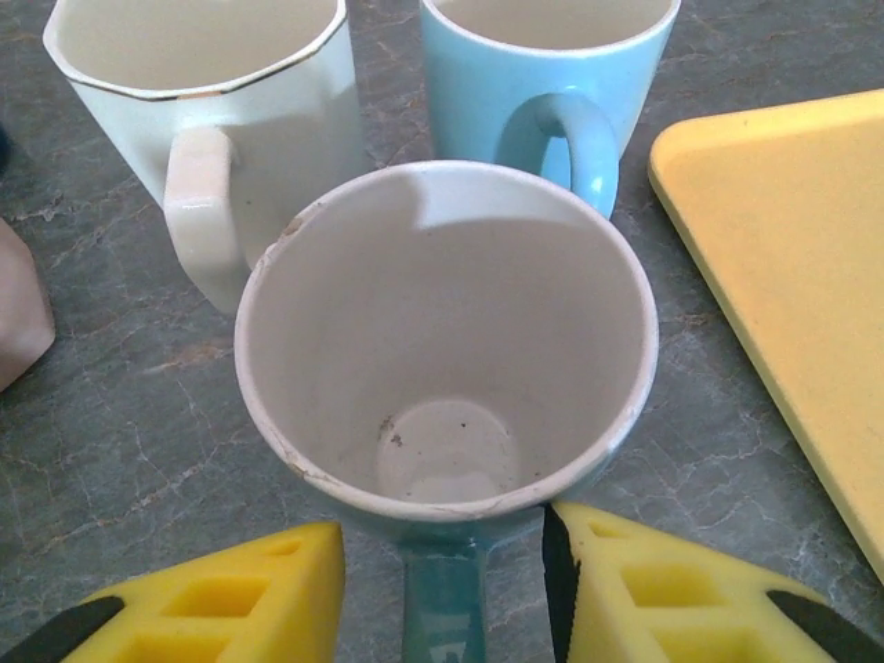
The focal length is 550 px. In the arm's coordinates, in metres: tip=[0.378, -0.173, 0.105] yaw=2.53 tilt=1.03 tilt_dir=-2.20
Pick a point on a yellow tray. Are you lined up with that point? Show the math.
Yellow tray: at (771, 192)
Going straight down, the gripper lands at: (442, 533)
Gap right in the picture ≈ 0.160 m
Gap up in the picture ≈ 0.174 m
Picture right, in the arm's axes = (cos(yaw), sin(yaw)) = (cos(2.53), sin(2.53)) = (-0.819, 0.574)
Picture up, in the arm's axes = (-sin(yaw), cos(yaw)) = (-0.574, -0.819)
Move = gap right × picture right + gap up × picture up = 0.160 × (-0.819, 0.574) + 0.174 × (-0.574, -0.819) = (-0.231, -0.051) m
New position = tip + move = (0.378, -0.173) + (-0.231, -0.051) = (0.147, -0.224) m
Length of the move = √((-0.231)² + (-0.051)²) = 0.237 m
Lined up (within 0.02 m)? 0.237 ≥ 0.02, so no
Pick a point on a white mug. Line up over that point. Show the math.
White mug: at (225, 100)
Going straight down, the gripper lands at: (442, 533)
Gap right in the picture ≈ -0.052 m
Gap up in the picture ≈ 0.099 m
Picture right, in the arm's axes = (cos(yaw), sin(yaw)) = (cos(2.53), sin(2.53)) = (-0.819, 0.574)
Picture up, in the arm's axes = (-sin(yaw), cos(yaw)) = (-0.574, -0.819)
Move = gap right × picture right + gap up × picture up = -0.052 × (-0.819, 0.574) + 0.099 × (-0.574, -0.819) = (-0.014, -0.111) m
New position = tip + move = (0.378, -0.173) + (-0.014, -0.111) = (0.364, -0.284) m
Length of the move = √((-0.014)² + (-0.111)²) = 0.112 m
Lined up before the move (within 0.02 m)? 0.112 ≥ 0.02, so no
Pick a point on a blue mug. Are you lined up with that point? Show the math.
Blue mug: at (539, 86)
Going straight down, the gripper lands at: (442, 533)
Gap right in the picture ≈ 0.030 m
Gap up in the picture ≈ 0.123 m
Picture right, in the arm's axes = (cos(yaw), sin(yaw)) = (cos(2.53), sin(2.53)) = (-0.819, 0.574)
Picture up, in the arm's axes = (-sin(yaw), cos(yaw)) = (-0.574, -0.819)
Move = gap right × picture right + gap up × picture up = 0.030 × (-0.819, 0.574) + 0.123 × (-0.574, -0.819) = (-0.095, -0.084) m
New position = tip + move = (0.378, -0.173) + (-0.095, -0.084) = (0.283, -0.257) m
Length of the move = √((-0.095)² + (-0.084)²) = 0.127 m
Lined up (within 0.02 m)? 0.127 ≥ 0.02, so no
